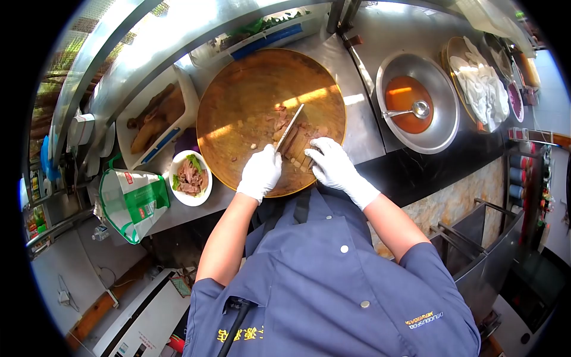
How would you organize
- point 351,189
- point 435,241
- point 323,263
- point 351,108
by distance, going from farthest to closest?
1. point 435,241
2. point 351,108
3. point 351,189
4. point 323,263

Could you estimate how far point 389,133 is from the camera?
58.5 centimetres

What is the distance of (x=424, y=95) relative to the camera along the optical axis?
1.738 feet

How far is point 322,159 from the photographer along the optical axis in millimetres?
461

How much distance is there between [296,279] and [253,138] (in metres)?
0.41

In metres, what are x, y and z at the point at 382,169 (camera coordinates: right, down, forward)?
(0.672, -0.142, 1.405)

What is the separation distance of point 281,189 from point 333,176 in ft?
0.56

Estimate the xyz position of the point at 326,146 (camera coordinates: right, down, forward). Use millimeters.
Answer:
(63, -102, 460)

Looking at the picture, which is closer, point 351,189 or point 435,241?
point 351,189

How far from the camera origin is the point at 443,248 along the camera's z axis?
1340 millimetres

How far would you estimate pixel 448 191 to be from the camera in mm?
1420

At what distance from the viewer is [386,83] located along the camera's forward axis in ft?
1.74

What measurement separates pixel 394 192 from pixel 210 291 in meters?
1.51

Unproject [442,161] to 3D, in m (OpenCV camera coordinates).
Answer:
(1.294, -0.228, 1.309)

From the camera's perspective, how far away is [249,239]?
1.800 ft

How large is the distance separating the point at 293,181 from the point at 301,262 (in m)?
0.29

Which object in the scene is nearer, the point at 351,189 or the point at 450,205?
the point at 351,189

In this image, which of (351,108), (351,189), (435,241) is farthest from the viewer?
(435,241)

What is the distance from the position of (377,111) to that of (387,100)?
0.06m

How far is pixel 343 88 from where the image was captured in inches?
21.98

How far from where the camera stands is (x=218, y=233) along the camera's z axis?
34.0 cm

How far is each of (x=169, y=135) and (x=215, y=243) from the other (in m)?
0.42
